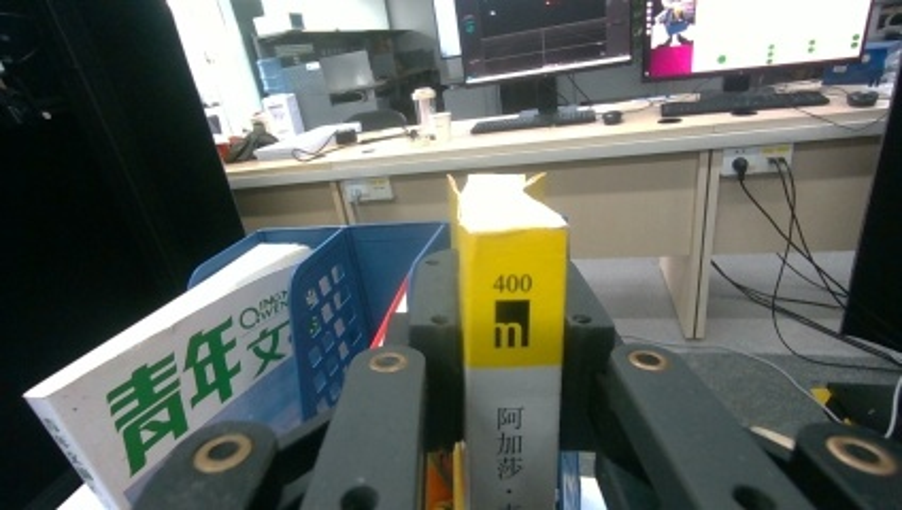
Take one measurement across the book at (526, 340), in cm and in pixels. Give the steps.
Actual size ≈ 1.6 cm
Opposite edges: (464, 343), (562, 339)
Apparent size = sqrt((562 - 464)^2 + (343 - 339)^2) = 98 px
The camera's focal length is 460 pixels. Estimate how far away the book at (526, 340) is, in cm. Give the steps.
Depth = focal length * actual size / apparent size = 460 * 1.6 / 98 = 7.5 cm
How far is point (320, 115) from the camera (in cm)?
477.1
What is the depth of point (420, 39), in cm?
482.6
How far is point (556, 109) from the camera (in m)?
1.821
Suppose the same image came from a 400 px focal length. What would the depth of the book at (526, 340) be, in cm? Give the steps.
Depth = focal length * actual size / apparent size = 400 * 1.6 / 98 = 6.5 cm
